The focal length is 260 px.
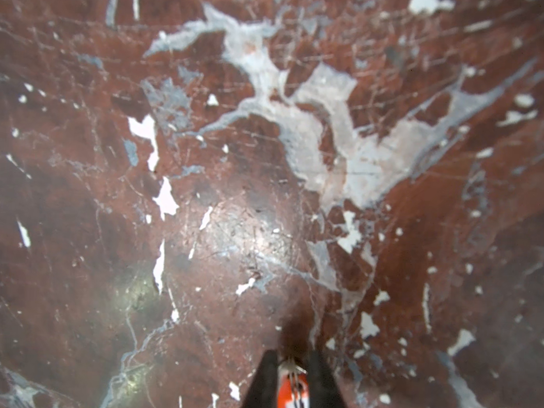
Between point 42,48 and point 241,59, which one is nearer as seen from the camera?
point 241,59

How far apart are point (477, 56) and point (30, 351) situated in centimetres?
23.7

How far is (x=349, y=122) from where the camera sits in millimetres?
73

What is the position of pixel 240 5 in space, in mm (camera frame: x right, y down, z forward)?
(-8, -51, 74)

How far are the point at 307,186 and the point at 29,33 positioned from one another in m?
0.11

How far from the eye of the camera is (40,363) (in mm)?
157

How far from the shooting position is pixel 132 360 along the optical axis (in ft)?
0.43

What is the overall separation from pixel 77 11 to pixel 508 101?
128 millimetres

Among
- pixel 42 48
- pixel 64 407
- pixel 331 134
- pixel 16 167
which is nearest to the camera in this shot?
pixel 331 134

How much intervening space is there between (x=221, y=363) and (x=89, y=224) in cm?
7.8

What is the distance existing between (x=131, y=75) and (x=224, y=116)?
35mm

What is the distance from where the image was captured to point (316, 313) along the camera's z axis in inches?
3.60

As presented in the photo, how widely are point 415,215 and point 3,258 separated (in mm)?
189

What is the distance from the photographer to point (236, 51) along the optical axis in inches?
3.07

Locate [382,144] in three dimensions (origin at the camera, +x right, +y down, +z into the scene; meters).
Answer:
(0.031, -0.015, 0.071)

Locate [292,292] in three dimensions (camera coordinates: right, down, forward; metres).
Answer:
(0.007, 0.030, 0.092)

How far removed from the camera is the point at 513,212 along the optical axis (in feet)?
0.21

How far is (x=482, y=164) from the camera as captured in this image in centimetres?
6.5

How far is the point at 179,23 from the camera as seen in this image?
8.1 centimetres

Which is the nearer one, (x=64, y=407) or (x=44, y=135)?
(x=44, y=135)

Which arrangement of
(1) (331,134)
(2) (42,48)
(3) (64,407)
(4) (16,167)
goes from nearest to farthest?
(1) (331,134) < (2) (42,48) < (4) (16,167) < (3) (64,407)

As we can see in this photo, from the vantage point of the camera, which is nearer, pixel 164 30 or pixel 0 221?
pixel 164 30

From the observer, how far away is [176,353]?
0.12 m
